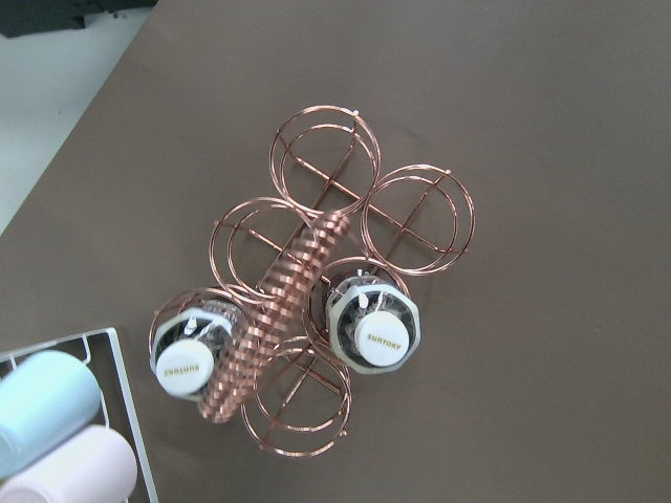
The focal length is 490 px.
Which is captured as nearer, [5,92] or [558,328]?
[558,328]

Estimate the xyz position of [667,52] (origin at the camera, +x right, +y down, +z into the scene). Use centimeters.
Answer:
(33.7, -20.5, 49.2)

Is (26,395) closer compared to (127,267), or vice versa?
(26,395)

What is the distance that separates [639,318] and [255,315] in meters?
0.402

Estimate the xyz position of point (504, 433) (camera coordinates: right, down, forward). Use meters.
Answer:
(0.171, 0.182, 0.495)

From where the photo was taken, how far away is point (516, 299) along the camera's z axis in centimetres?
49.5

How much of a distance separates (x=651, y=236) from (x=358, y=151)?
0.310m

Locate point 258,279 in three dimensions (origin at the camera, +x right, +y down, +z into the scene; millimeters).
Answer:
(-79, 25, 499)

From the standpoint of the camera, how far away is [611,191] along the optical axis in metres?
0.493

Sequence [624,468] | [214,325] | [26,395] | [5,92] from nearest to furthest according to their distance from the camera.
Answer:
1. [214,325]
2. [26,395]
3. [624,468]
4. [5,92]

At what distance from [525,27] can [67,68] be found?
536 mm

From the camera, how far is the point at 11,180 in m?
0.603

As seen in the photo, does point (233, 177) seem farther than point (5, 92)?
No

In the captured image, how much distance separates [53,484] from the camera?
0.361 m

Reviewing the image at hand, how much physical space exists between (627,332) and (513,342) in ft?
0.381

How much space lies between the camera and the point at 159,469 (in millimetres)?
500

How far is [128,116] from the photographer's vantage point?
0.500m

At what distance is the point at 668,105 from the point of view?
1.615 feet

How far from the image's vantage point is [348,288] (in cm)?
33.1

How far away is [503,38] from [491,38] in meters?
0.013

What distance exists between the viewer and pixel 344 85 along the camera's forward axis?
0.497 meters

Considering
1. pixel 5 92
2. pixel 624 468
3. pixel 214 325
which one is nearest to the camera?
pixel 214 325

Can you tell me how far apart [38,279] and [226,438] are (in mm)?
254
